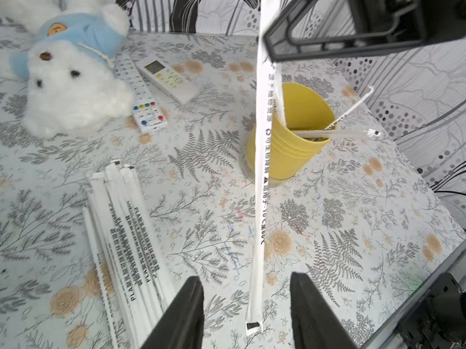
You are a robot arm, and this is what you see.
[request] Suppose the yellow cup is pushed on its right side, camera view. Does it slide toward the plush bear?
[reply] yes
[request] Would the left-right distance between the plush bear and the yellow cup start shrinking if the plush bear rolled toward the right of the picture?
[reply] yes
